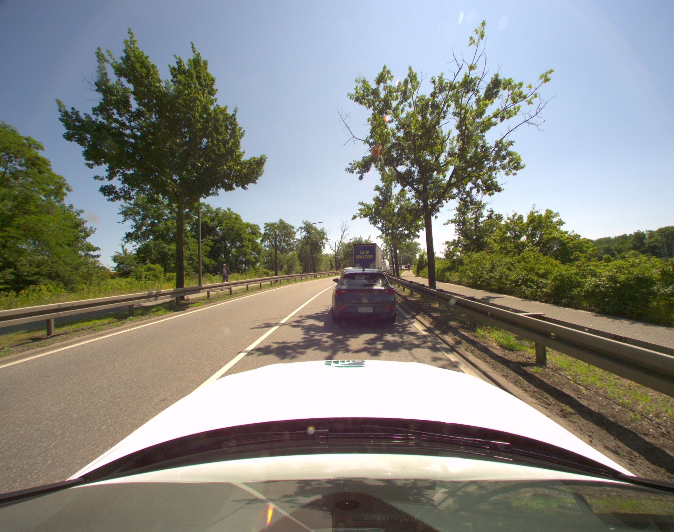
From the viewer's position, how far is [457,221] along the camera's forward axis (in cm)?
2004

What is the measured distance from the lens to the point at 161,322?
7136 millimetres

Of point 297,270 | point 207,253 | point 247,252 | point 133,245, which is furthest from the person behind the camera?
point 297,270

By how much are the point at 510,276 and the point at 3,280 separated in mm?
25290

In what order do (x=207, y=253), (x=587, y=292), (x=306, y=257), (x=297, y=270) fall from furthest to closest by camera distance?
(x=306, y=257) → (x=297, y=270) → (x=207, y=253) → (x=587, y=292)

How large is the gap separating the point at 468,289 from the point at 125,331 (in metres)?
13.1

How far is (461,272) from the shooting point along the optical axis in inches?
605

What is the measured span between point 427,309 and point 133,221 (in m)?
31.1

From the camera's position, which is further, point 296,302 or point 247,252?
point 247,252

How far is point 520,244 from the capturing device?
13.2 m

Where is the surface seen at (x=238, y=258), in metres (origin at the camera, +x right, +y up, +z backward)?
(-15.40, 0.90, -37.58)

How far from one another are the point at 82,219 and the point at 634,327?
3311cm

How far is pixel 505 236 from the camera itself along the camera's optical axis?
13655mm

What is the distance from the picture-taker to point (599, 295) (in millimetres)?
6448

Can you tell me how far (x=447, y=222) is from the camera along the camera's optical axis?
20.1 meters

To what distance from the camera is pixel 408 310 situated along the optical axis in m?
8.05

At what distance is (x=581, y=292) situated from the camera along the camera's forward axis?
22.6 ft

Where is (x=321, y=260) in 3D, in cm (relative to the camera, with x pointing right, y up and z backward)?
(-381, 67, -4850)

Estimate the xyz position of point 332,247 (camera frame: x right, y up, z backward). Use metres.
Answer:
(-1.80, 3.10, -47.07)

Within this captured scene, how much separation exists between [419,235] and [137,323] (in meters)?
19.6

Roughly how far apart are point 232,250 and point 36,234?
25707mm

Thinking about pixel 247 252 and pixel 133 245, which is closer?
pixel 133 245

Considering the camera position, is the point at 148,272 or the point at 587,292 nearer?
the point at 587,292
